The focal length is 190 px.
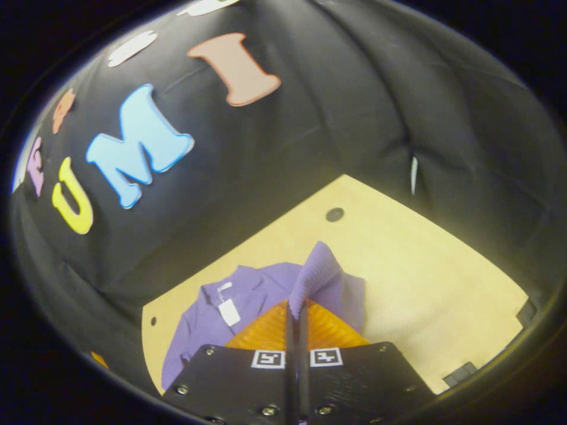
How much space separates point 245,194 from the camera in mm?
553

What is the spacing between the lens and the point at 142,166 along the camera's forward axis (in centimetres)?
40.5

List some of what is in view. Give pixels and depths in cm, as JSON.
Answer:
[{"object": "wooden table", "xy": [436, 278], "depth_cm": 23.2}, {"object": "purple garment", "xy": [253, 295], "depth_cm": 40.8}]

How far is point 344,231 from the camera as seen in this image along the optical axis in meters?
0.44

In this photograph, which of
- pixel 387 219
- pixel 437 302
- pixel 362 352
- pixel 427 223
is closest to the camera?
pixel 362 352

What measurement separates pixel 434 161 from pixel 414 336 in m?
0.55

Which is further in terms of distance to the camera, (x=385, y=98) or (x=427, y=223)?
(x=385, y=98)

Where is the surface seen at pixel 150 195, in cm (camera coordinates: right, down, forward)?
(-39.3, -6.1, 45.7)

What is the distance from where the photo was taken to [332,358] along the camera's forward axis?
5.6cm

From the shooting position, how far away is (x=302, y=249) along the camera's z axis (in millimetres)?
460

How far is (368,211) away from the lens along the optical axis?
445 mm

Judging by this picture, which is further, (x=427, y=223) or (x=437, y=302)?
(x=427, y=223)

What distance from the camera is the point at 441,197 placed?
0.50 m

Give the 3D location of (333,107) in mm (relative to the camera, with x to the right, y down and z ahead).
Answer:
(142, -353, 461)

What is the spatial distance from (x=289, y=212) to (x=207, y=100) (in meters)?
0.46

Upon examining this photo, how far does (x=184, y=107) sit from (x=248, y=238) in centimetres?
50.9

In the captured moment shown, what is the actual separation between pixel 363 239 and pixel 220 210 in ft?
1.35

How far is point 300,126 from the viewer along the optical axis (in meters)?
0.50
